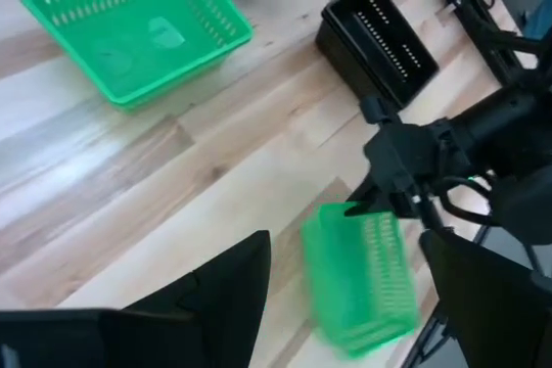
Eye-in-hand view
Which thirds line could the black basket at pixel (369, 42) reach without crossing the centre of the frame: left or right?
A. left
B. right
B.
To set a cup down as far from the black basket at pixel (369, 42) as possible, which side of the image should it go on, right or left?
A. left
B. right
A.
